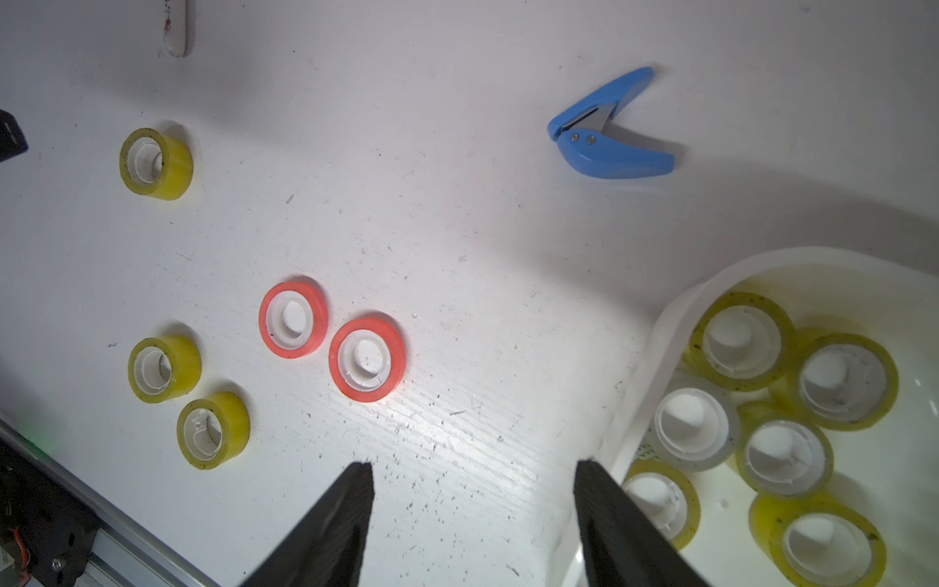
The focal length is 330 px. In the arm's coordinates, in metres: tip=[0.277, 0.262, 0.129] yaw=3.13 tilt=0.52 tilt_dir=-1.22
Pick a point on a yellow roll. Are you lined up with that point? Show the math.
Yellow roll: at (154, 155)
Spot straight below the gripper: (507, 379)
Offset right in the image ~ -0.279 m
Offset up in the image ~ 0.152 m
Image right, in the arm's axes = (cos(yaw), sin(yaw)) = (cos(3.13), sin(3.13)) = (-1.000, 0.012)
Image up, in the arm's axes = (-sin(yaw), cos(yaw)) = (-0.012, -1.000)
Move = offset right * image right + offset up * image up = -0.279 * (-1.000, 0.012) + 0.152 * (-0.012, -1.000) = (0.277, -0.155) m
Goal = tip + move = (0.277, 0.262) + (0.277, -0.155) = (0.554, 0.107) m
Distance to move = sqrt(0.277**2 + (-0.155)**2) = 0.317 m
Lined up (within 0.02 m)? 0.317 >= 0.02, so no
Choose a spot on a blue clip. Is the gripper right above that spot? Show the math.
Blue clip: at (598, 155)
Spot straight below the gripper: (507, 379)
Offset right in the image ~ 0.051 m
Offset up in the image ~ 0.122 m
Image right, in the arm's axes = (cos(yaw), sin(yaw)) = (cos(3.13), sin(3.13)) = (-1.000, 0.012)
Image up, in the arm's axes = (-sin(yaw), cos(yaw)) = (-0.012, -1.000)
Move = offset right * image right + offset up * image up = 0.051 * (-1.000, 0.012) + 0.122 * (-0.012, -1.000) = (-0.052, -0.121) m
Goal = tip + move = (0.277, 0.262) + (-0.052, -0.121) = (0.225, 0.141) m
Distance to move = sqrt((-0.052)**2 + (-0.121)**2) = 0.132 m
Lined up (within 0.02 m)? 0.132 >= 0.02, so no
